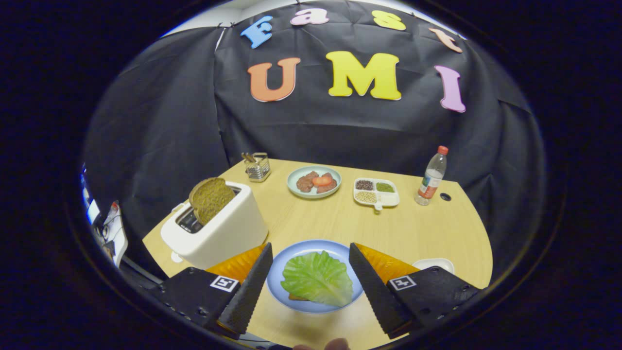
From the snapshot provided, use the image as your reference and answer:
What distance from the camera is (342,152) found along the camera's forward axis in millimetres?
767

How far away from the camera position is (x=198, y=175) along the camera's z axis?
0.762 metres

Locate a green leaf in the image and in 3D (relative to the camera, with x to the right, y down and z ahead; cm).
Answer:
(317, 277), at (0.3, 20.7, 22.9)

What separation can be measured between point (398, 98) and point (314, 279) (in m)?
0.805

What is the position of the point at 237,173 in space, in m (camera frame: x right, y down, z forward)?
(-0.362, -0.027, 0.664)

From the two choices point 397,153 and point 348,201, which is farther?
point 397,153

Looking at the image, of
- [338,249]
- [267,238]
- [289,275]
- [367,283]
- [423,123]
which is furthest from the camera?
[423,123]

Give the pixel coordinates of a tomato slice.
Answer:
(326,180)

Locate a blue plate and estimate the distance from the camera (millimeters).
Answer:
(292, 253), 287 millimeters

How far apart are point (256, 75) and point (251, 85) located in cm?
7.9

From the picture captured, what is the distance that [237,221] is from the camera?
232 mm

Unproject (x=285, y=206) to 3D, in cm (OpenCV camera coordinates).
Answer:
(-9.0, 9.7, 45.9)

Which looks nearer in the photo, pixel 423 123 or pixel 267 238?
pixel 267 238

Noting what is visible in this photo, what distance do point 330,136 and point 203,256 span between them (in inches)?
28.78

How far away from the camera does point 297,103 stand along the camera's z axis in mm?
687

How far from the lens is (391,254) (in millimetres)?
286

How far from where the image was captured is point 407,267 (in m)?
0.079

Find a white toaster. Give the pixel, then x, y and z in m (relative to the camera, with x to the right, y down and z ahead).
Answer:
(218, 228), at (-0.145, 0.087, 0.191)

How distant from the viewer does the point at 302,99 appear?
0.673 m

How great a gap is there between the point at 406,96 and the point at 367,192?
54.6cm

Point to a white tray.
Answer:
(433, 264)

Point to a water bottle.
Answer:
[431,176]

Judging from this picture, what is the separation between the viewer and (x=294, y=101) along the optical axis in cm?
68.5
